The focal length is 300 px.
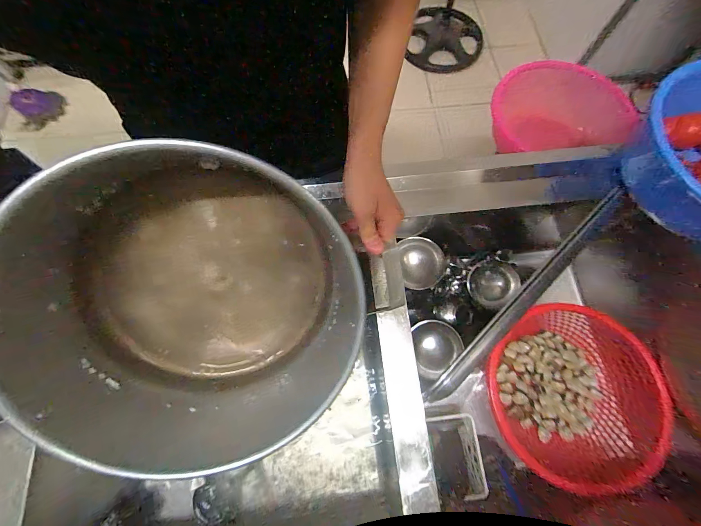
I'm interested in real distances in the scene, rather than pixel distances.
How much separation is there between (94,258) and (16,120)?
1.796 m

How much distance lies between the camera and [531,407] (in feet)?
2.189

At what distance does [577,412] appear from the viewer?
66.4cm

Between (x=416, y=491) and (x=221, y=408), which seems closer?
(x=416, y=491)

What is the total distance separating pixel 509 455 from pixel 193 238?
717 mm

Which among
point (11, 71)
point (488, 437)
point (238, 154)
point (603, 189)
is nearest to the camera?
point (238, 154)

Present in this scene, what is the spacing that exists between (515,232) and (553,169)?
0.174m

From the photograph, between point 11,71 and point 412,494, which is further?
point 11,71

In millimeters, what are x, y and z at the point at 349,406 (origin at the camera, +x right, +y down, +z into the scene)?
(-3, 307, 640)

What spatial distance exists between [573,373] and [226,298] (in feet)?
2.490

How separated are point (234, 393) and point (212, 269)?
0.212m

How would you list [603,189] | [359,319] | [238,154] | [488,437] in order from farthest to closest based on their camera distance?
[488,437] → [603,189] → [359,319] → [238,154]

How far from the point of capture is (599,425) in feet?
2.143

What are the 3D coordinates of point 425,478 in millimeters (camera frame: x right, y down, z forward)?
(102, 292, 407)

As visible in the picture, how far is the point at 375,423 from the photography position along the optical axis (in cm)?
63.0

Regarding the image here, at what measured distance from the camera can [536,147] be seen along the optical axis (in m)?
0.819

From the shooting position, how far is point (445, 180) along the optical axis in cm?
201.5

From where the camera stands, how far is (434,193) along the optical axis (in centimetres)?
204.5

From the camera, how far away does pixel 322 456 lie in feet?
2.018

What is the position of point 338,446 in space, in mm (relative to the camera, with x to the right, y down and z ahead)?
(-26, 380, 620)

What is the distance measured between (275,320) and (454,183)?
70.80 inches

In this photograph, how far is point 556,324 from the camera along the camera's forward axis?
707 millimetres

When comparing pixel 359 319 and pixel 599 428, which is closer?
pixel 359 319
